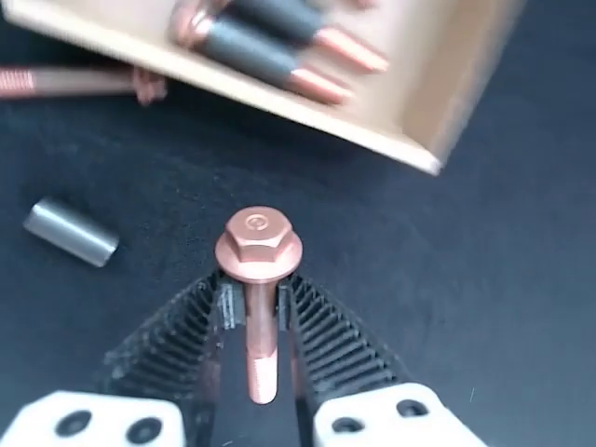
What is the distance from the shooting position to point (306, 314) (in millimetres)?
105

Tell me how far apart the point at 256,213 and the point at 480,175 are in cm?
13.0

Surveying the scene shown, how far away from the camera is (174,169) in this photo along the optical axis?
176mm

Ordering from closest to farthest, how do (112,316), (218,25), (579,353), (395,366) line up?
(395,366), (218,25), (112,316), (579,353)

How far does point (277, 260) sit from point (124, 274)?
104 mm

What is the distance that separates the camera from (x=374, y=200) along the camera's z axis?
200mm

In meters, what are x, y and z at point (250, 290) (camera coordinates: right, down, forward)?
(-0.011, 0.021, 0.121)

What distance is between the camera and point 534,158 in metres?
0.203

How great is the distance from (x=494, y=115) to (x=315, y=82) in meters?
0.085

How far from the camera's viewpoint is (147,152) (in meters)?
0.172

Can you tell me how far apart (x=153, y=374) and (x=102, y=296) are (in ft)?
0.406

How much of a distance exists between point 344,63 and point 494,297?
0.500ft

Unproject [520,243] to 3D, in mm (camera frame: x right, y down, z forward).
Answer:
(121, 13, 222)

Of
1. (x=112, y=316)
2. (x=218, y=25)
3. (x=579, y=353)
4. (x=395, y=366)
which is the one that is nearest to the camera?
(x=395, y=366)

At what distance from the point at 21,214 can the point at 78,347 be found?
0.070m

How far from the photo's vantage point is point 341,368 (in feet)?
0.292

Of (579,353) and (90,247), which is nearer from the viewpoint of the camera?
(90,247)

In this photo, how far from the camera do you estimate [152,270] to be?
19.4 centimetres

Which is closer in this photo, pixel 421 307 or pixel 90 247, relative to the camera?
pixel 90 247

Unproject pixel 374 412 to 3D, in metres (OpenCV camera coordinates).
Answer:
(0.015, 0.034, 0.075)

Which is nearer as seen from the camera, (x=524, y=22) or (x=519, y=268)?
(x=524, y=22)

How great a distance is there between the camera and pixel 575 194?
214 millimetres

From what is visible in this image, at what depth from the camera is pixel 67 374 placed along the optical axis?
20.9 cm
